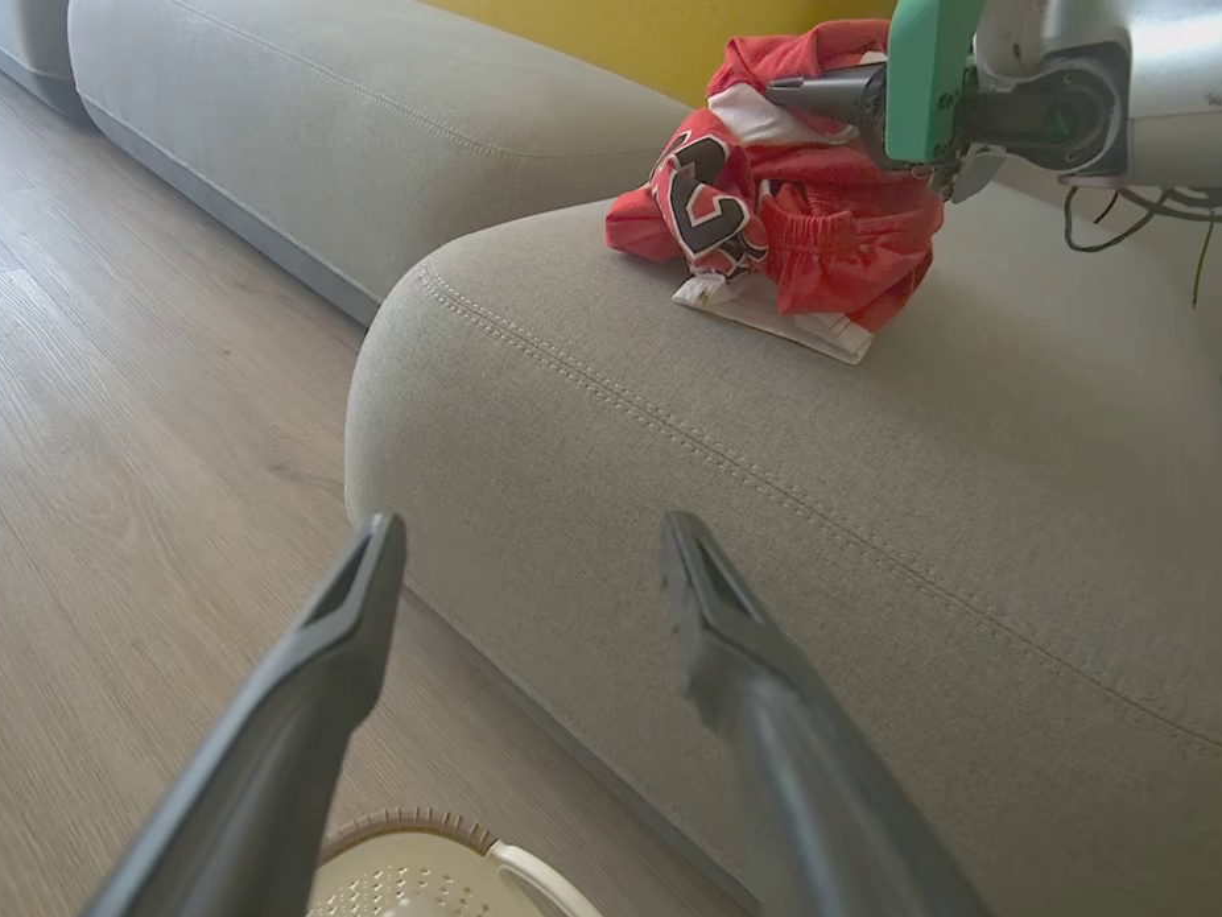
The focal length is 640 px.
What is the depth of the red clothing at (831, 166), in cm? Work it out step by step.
Physical size ~ 14.0 cm
Edge pixels: (693, 112), (941, 209)
Size in the image = sqrt((941 - 693)**2 + (209 - 112)**2) = 266 px
Depth = focal length * physical size / size in the image = 640 * 14.0 / 266 = 33.7 cm
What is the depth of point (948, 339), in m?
0.392
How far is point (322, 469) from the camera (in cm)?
73.3
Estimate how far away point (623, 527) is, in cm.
34.4
